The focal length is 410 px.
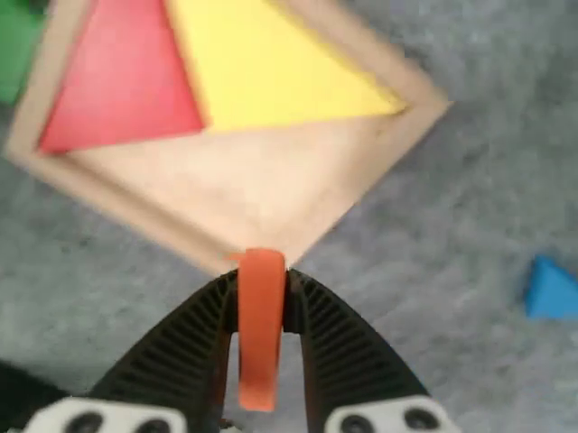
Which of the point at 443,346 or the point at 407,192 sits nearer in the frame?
the point at 407,192

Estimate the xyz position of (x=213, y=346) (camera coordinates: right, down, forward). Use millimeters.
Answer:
(-19, 30, 93)

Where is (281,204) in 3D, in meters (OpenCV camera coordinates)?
(-0.007, -0.005, 0.174)

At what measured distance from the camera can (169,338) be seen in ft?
0.307

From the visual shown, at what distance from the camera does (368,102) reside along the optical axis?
0.458 ft

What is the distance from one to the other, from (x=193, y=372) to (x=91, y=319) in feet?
0.549

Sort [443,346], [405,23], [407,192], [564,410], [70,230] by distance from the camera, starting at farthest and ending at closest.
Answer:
[564,410] > [443,346] > [70,230] > [407,192] > [405,23]

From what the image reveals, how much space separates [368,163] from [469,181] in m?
0.045

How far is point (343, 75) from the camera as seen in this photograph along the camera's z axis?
0.135 m

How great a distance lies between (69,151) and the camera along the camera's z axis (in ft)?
0.546

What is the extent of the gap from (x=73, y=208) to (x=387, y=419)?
0.165 meters

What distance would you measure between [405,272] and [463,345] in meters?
0.061

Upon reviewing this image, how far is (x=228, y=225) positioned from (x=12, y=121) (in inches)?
3.71

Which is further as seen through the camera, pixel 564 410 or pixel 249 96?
pixel 564 410

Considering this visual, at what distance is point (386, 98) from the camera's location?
0.139 m

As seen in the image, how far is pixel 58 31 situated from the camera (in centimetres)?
13.3

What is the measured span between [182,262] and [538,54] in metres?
0.167

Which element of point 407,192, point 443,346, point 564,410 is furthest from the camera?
point 564,410

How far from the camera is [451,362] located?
0.225m

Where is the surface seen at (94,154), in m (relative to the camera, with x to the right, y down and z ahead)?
(-0.083, -0.025, 0.166)

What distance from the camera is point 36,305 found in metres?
0.220

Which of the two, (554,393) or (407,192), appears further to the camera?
(554,393)

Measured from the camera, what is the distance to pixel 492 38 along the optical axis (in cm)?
13.5
